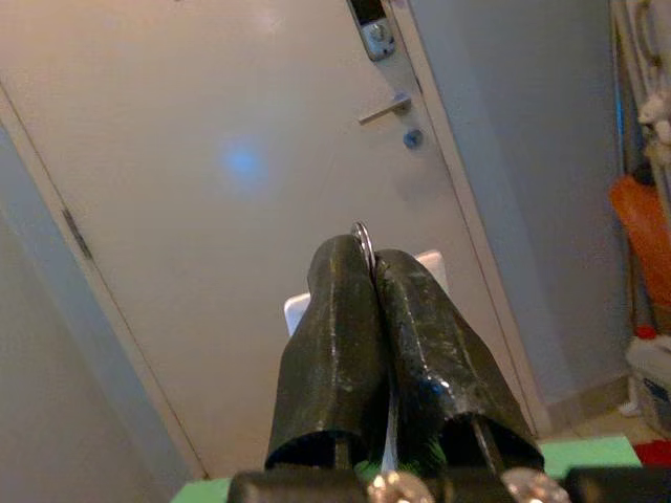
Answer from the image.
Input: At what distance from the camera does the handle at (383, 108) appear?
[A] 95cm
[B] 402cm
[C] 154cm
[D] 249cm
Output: A
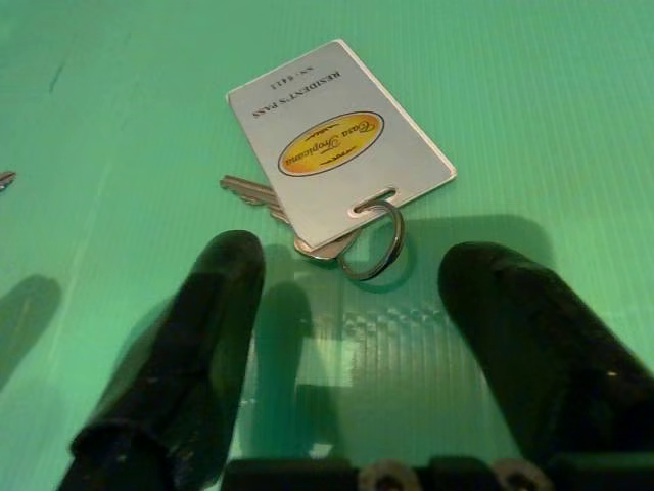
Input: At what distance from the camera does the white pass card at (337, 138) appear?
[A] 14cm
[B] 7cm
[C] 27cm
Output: A
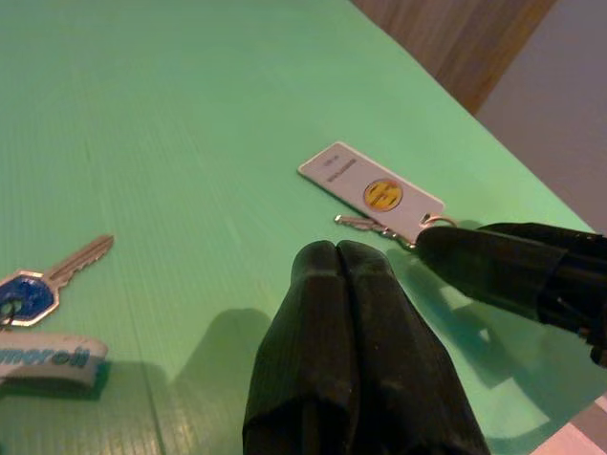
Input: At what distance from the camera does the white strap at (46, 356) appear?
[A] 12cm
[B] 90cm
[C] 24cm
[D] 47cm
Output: A
